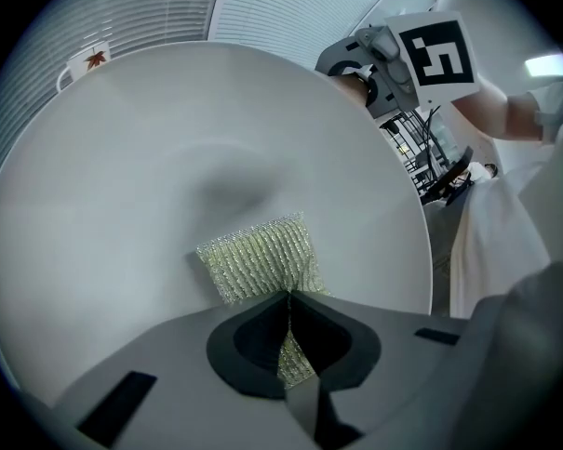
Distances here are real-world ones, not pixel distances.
The distance of the spot at pixel (172, 250) from the spot at pixel (183, 163) is about 8 cm.
As far as I can tell, the spot at pixel (183, 163) is 11 cm from the camera.
Comparing the spot at pixel (172, 250) with the spot at pixel (340, 199), the object at greater depth is the spot at pixel (340, 199).
